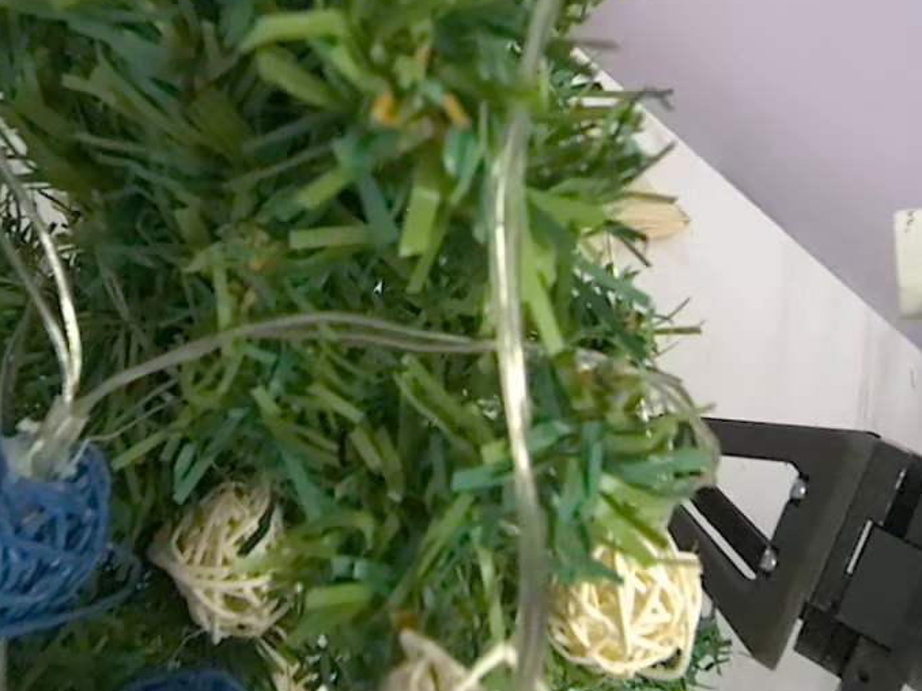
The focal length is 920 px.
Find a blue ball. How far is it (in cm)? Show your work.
Pixel: (15, 544)
Opposite edges: (9, 462), (15, 637)
Span in the image = √((15 - 9)² + (637 - 462)²) = 175 px
True span ≈ 2.5 cm
Distance = focal length × true span / span in the image = 920 × 2.5 / 175 = 13.1 cm
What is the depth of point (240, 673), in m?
0.15
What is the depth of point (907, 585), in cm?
24.4
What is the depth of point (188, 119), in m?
0.12
